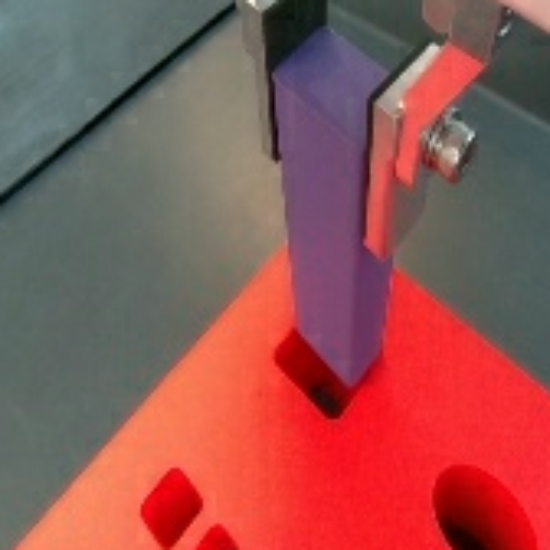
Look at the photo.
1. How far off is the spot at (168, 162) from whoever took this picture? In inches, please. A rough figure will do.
14 in
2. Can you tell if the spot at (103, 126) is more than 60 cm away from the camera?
no
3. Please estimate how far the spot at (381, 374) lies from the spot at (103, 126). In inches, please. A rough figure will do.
10 in
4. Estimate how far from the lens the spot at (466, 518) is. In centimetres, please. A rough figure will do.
20 cm
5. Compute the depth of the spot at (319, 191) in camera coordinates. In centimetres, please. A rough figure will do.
14 cm
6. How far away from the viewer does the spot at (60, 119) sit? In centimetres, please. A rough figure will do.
37 cm
